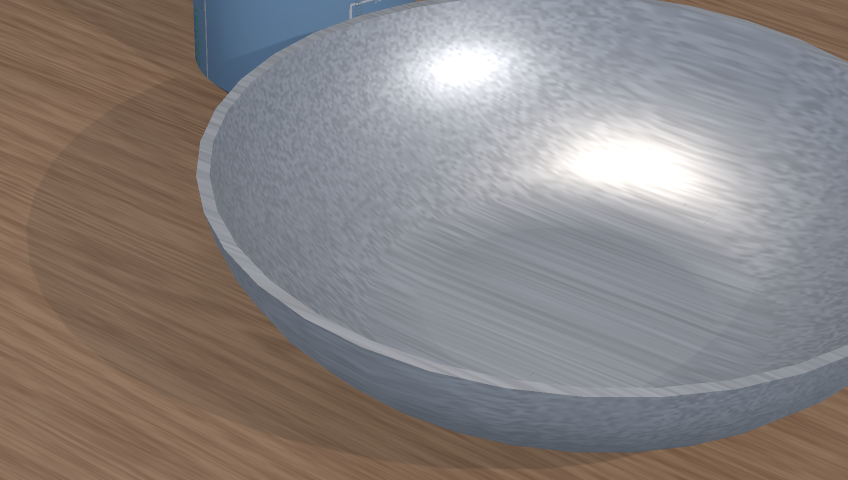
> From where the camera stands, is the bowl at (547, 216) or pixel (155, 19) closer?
the bowl at (547, 216)
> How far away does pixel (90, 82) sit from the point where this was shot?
58.4 centimetres
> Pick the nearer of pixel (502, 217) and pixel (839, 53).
pixel (502, 217)
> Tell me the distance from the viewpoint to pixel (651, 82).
53.9 centimetres
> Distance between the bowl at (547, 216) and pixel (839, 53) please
13.8 centimetres
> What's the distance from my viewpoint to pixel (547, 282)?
49.9 centimetres
